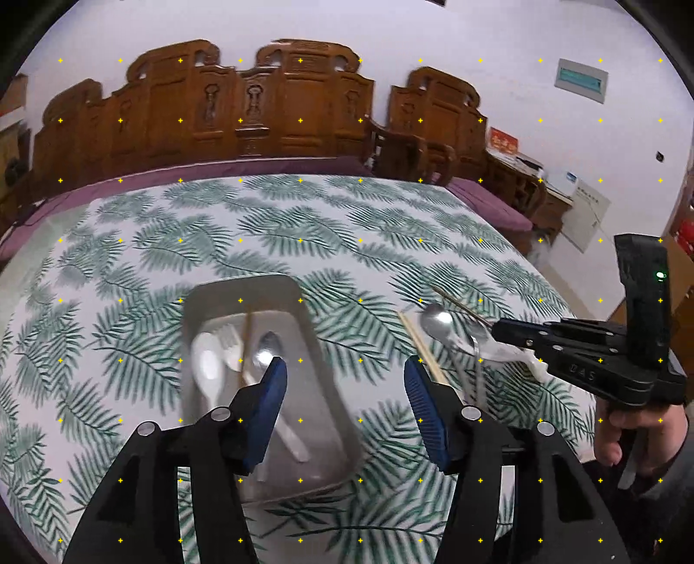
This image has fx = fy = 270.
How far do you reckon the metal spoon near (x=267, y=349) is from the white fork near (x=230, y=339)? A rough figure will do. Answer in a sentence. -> My estimate is 45 millimetres.
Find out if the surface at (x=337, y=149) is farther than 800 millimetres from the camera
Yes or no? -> Yes.
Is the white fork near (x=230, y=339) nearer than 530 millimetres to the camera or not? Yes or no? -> Yes.
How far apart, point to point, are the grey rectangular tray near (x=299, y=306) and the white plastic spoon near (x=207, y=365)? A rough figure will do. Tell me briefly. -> Just about 113 millimetres.
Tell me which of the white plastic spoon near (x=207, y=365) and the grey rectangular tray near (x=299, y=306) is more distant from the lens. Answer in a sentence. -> The more distant is the grey rectangular tray.
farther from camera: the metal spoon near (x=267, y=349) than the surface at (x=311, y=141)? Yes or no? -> No.
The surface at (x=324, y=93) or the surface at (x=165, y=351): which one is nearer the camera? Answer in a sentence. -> The surface at (x=165, y=351) is closer to the camera.
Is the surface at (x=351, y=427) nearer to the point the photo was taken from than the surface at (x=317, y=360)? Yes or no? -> Yes.
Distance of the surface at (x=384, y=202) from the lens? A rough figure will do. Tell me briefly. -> Somewhere near 603 millimetres.
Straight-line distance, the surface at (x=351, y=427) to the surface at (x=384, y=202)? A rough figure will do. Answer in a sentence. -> It comes to 522 millimetres.
